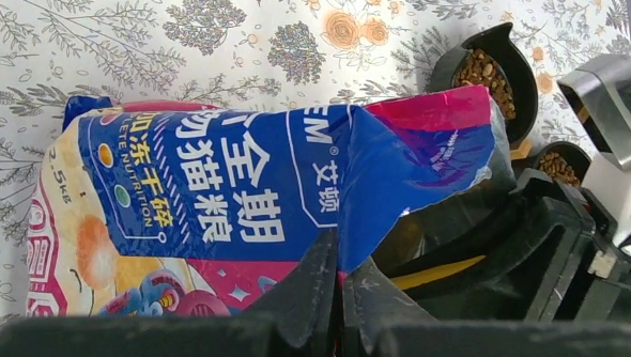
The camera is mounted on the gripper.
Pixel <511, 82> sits 52 centimetres from the camera.
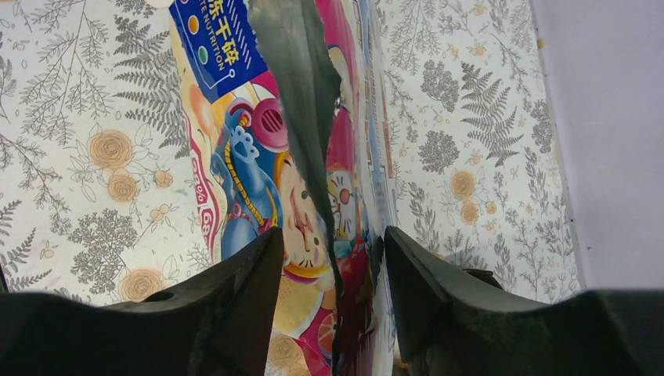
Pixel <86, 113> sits 34 centimetres from the camera.
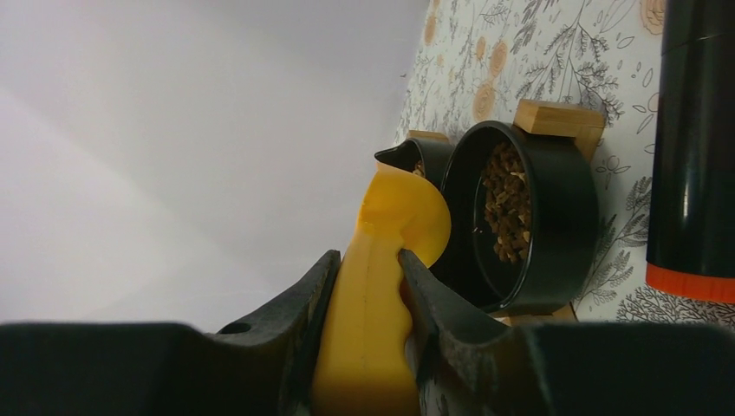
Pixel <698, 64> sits 13 centimetres from the camera.
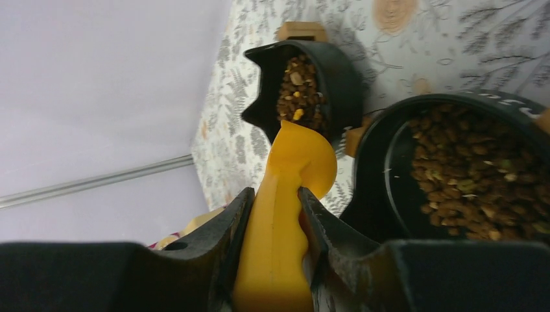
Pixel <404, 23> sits 21 centimetres from the camera.
